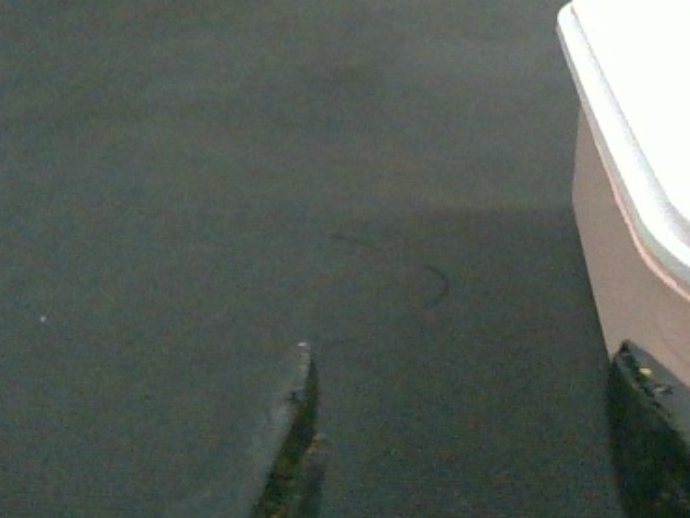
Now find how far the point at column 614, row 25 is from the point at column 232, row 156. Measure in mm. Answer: about 332 mm
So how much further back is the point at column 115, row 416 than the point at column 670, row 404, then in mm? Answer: about 313 mm
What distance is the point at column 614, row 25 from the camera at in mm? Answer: about 401 mm
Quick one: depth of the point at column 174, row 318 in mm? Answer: about 455 mm
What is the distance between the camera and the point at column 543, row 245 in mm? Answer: about 498 mm
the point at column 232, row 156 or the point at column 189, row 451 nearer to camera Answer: the point at column 189, row 451
